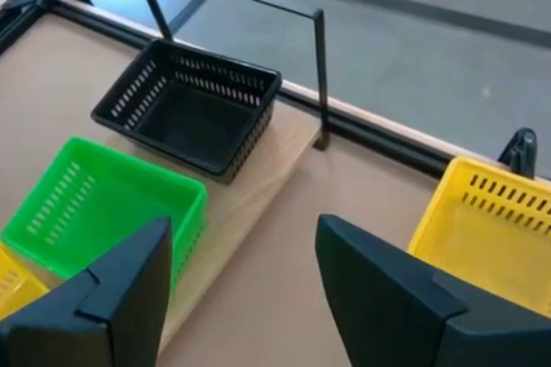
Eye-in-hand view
How far is the black basket at (186, 102) beyond where the jaws currently end, along the gripper axis in inches? Number only. Answer: 15.0
Do we move right or left to line up with the black basket at (186, 102)? Answer: left
Would moving the gripper 5 inches in its pointing direction leave it still before the green basket at (101, 193)? Answer: yes
Looking at the image, is the green basket at (101, 193) situated on the gripper's left or right? Answer: left
